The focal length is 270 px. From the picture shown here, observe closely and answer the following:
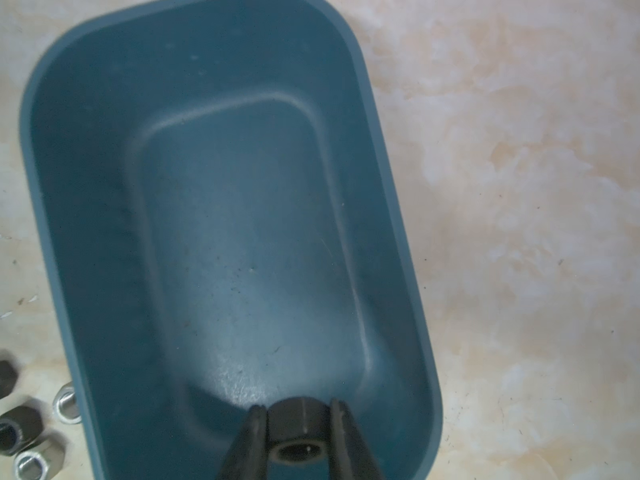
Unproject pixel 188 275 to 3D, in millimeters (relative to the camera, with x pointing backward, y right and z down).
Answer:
(-178, -92, 23)

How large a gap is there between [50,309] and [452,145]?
0.995ft

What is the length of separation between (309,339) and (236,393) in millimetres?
61

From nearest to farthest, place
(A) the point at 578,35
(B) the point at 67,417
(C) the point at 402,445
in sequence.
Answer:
(C) the point at 402,445 < (B) the point at 67,417 < (A) the point at 578,35

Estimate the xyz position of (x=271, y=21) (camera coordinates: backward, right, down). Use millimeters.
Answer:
(-146, -26, -106)

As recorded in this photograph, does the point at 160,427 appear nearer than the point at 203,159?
Yes

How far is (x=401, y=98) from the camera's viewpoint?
0.200 metres

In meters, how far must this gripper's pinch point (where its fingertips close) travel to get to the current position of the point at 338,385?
0.098

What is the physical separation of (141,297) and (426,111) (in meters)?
0.225

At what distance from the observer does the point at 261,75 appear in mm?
178

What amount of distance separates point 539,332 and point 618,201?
0.102 m

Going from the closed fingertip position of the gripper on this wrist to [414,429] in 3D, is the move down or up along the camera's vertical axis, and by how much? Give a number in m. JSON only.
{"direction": "down", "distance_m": 0.033}

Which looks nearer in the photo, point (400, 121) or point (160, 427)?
point (160, 427)

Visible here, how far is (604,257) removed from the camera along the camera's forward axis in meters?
0.203

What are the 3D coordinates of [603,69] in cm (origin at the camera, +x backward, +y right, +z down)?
(-21.3, 19.6, -11.1)

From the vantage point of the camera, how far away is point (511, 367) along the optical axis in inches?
7.61

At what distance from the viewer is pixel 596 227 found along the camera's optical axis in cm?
20.4

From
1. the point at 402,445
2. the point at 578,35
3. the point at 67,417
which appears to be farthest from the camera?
the point at 578,35

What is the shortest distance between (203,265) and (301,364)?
0.304 feet

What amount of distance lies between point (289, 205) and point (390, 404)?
13.4 cm

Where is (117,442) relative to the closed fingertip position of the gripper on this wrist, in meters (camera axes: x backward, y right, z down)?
(-0.026, -0.092, 0.035)

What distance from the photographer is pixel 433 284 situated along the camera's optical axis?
19.3 centimetres

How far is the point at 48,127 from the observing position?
12.3 centimetres

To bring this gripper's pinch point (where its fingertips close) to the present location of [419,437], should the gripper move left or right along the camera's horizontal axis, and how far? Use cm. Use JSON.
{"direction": "right", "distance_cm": 5.4}

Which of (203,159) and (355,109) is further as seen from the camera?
(203,159)

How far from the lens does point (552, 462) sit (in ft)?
0.626

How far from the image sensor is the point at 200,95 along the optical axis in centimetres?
17.7
